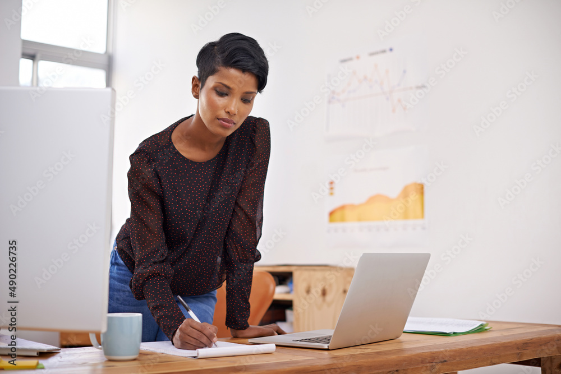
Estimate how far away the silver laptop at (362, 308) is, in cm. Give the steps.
Endpoints: (249, 340), (429, 254)
Real span ≈ 40.1 cm
Apparent span = √((429 − 249)² + (340 − 254)²) = 199 px
Focal length ≈ 510 px
Distance from the camera = focal length × real span ÷ apparent span = 510 × 40.1 ÷ 199 = 102.8 cm
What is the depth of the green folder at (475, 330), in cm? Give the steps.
Endpoints: (403, 332), (488, 324)
Real span ≈ 20.7 cm
Apparent span = √((488 − 403)² + (332 − 324)²) = 85 px
Distance from the camera = focal length × real span ÷ apparent span = 510 × 20.7 ÷ 85 = 124.2 cm
